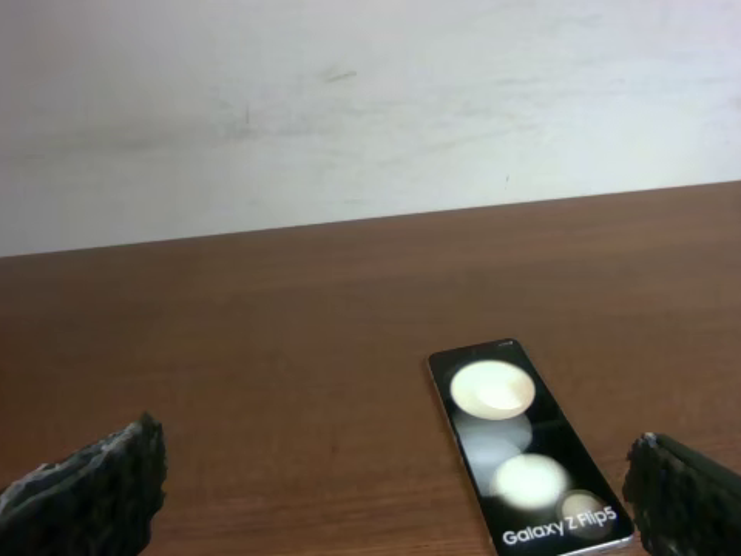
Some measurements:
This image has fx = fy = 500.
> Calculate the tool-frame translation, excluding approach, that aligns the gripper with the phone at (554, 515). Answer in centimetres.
The move is 7.7 cm to the right and 15.3 cm down.
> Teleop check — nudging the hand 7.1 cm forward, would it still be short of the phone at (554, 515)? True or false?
true
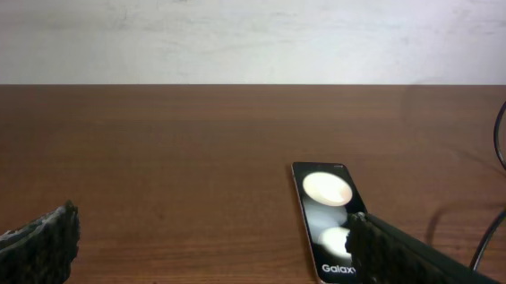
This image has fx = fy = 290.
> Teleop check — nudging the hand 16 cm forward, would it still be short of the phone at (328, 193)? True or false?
true
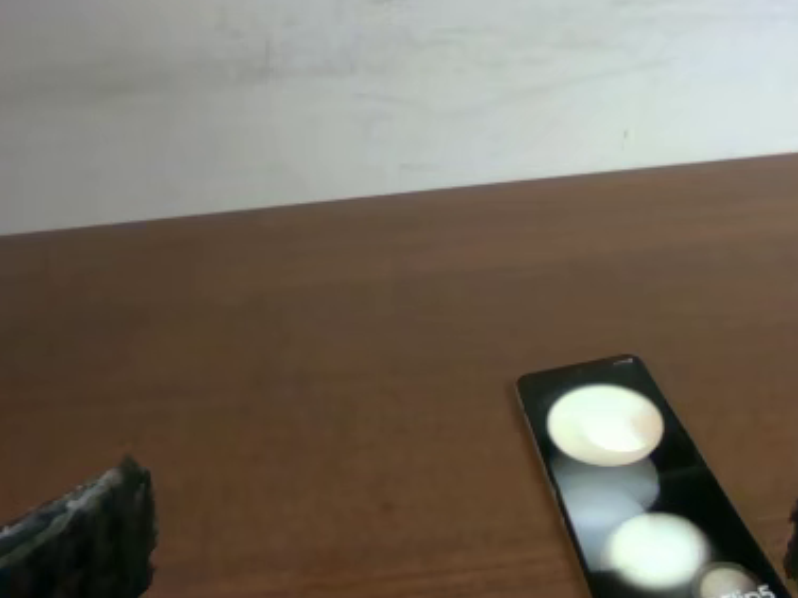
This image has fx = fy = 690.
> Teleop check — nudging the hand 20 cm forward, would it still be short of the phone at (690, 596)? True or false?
false
